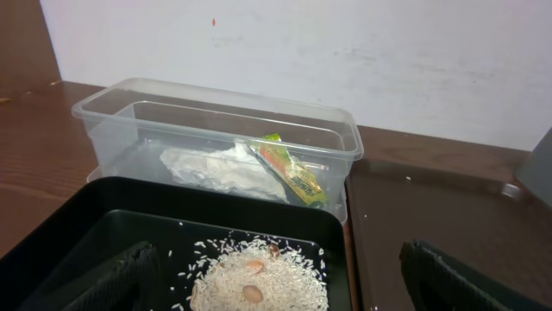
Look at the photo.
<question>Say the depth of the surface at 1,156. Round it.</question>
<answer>Approximately 15in</answer>
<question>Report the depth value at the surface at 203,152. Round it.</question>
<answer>Approximately 12in</answer>
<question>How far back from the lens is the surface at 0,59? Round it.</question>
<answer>Approximately 20in</answer>
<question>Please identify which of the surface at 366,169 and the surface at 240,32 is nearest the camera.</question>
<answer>The surface at 366,169</answer>
